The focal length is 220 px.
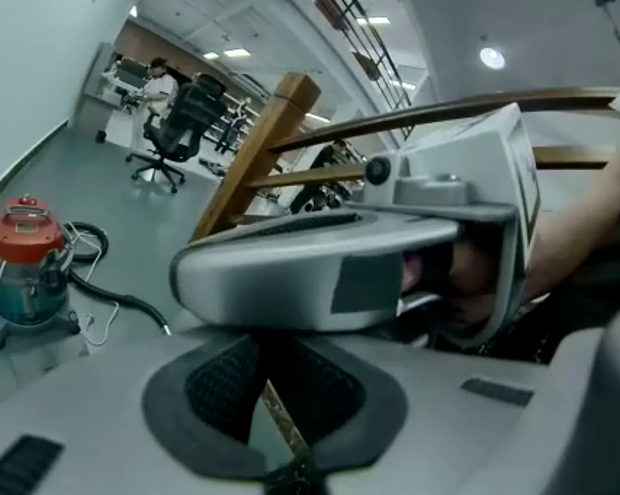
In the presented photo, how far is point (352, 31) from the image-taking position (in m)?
2.638

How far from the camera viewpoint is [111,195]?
117.6 cm

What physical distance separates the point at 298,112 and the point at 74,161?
1856 millimetres

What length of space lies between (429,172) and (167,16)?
19.975 ft

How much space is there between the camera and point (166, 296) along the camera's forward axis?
0.981 meters

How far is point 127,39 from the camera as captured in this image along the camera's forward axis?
2465mm

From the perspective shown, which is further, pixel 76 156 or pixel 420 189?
pixel 76 156

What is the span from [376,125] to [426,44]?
4995 millimetres

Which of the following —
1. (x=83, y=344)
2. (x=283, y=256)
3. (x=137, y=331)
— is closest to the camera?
(x=283, y=256)

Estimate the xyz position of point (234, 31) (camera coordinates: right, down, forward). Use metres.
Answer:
(-1.225, -4.003, 2.719)

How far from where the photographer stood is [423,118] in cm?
61.0

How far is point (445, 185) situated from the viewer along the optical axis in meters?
0.110

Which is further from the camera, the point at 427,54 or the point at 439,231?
the point at 427,54

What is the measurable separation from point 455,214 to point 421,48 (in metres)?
5.816

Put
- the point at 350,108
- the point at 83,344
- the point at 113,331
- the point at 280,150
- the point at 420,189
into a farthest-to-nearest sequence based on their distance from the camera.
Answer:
the point at 350,108 > the point at 280,150 > the point at 113,331 > the point at 83,344 > the point at 420,189

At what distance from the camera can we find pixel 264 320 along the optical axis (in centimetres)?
8.0

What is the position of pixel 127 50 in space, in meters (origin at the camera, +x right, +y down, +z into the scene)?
(-3.957, -4.400, 2.597)

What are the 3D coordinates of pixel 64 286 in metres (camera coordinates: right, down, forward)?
(-0.844, 0.185, 0.490)

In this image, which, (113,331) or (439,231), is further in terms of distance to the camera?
(113,331)

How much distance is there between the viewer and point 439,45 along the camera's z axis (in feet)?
10.109

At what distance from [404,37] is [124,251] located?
579.9 centimetres

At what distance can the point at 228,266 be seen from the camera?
0.069 meters

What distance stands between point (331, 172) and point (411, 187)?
26.65 inches
